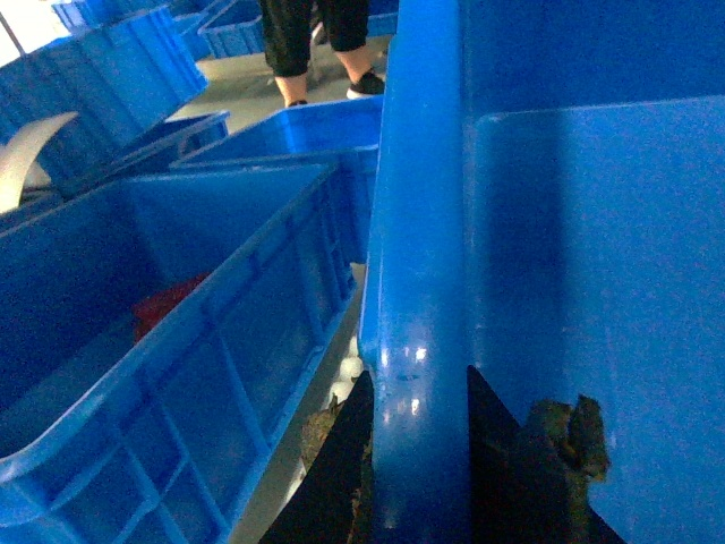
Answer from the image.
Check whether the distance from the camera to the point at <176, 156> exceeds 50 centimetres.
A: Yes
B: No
A
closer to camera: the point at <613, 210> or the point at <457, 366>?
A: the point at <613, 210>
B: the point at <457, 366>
B
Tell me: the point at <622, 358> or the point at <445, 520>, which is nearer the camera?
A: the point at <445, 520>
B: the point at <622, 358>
A
